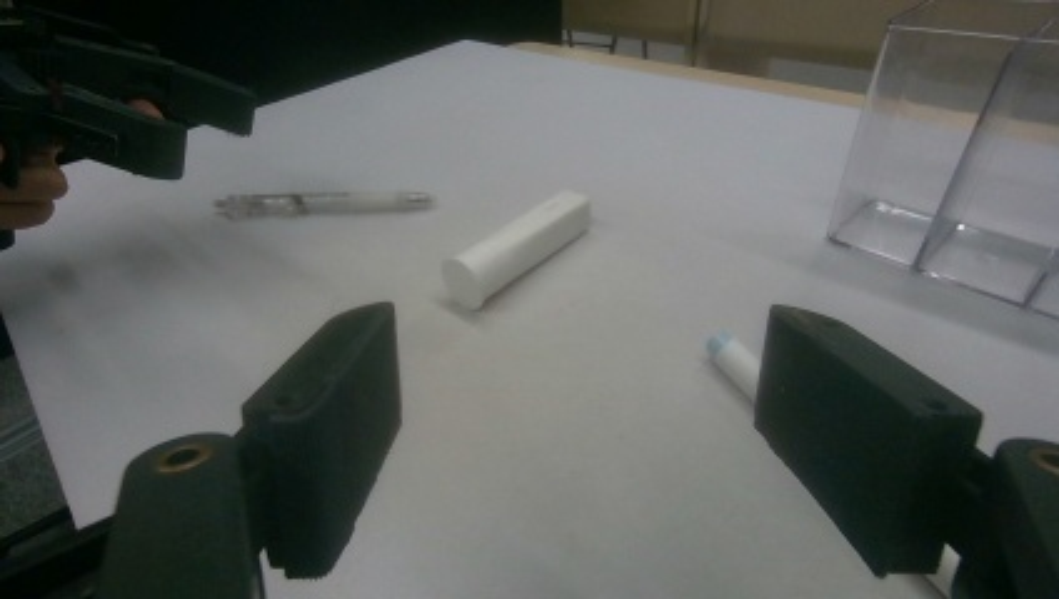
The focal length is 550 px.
Is the white cylinder at (535,235) too big across to fit between gripper fingers set to 4.4 centimetres? True or false?

false

The location of the white cylinder at (535,235): how do I move the pen at (340,203) there, using the camera's left/right, up/down and forward/back? Report lengths in cm.

right: 12.2 centimetres, down: 2.9 centimetres, back: 7.5 centimetres

